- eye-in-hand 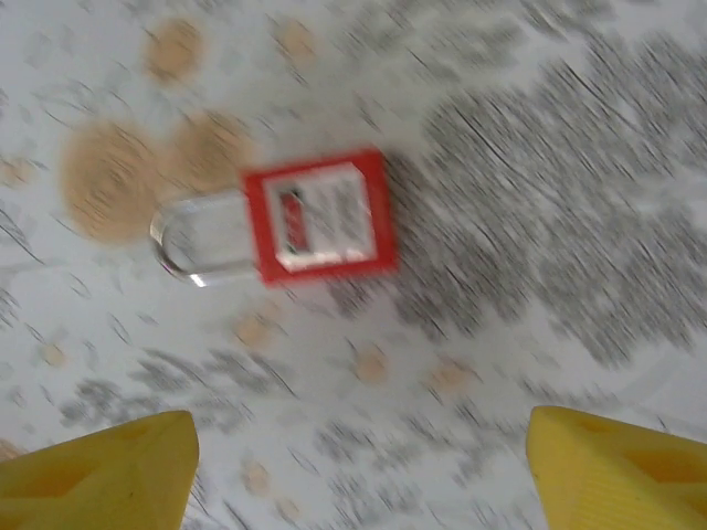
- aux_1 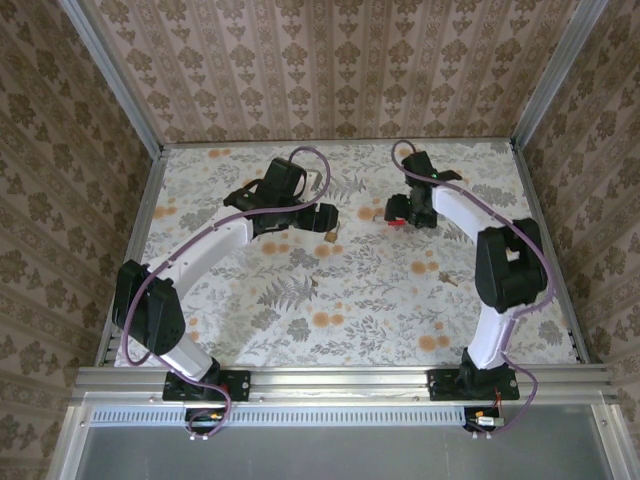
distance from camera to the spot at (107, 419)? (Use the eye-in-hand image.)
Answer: 7.2in
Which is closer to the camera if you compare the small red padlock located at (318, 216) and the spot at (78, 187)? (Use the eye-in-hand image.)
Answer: The small red padlock located at (318, 216)
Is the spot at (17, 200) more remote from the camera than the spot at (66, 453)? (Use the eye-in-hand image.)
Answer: Yes
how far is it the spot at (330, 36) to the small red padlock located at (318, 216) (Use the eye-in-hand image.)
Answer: 2.5in
